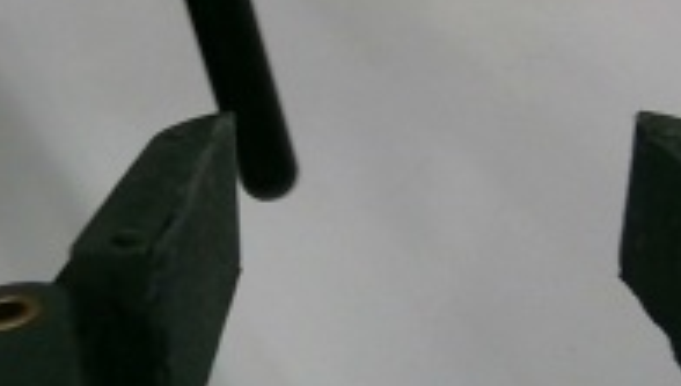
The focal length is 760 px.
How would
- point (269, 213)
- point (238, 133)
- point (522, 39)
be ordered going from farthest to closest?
point (522, 39), point (269, 213), point (238, 133)

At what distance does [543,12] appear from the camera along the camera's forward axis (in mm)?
314

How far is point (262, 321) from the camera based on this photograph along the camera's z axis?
0.734 ft

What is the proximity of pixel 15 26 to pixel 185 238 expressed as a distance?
25.8cm

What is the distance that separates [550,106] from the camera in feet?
0.919

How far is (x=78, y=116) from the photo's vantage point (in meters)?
0.272

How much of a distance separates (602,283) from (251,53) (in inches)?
5.82

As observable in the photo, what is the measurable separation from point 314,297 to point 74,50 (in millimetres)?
144

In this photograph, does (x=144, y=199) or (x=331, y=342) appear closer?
(x=144, y=199)

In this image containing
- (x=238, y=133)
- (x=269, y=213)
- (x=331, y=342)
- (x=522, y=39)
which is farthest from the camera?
(x=522, y=39)

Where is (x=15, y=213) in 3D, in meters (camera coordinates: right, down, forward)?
(-0.103, 0.006, 0.246)

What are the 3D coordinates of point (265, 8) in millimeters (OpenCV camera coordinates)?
(-31, -78, 312)

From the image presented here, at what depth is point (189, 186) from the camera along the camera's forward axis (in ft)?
0.282

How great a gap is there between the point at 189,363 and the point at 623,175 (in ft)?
0.699

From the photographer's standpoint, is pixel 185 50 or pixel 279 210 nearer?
pixel 279 210

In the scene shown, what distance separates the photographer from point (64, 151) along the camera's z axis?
262mm

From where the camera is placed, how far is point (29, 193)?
251 mm

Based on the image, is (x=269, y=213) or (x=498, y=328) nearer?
(x=498, y=328)

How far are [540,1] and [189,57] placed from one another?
0.151 m

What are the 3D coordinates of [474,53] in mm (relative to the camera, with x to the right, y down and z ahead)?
(54, -56, 298)

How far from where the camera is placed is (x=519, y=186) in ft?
0.841

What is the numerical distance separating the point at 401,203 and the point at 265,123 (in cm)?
11.8

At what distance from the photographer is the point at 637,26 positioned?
1.018ft
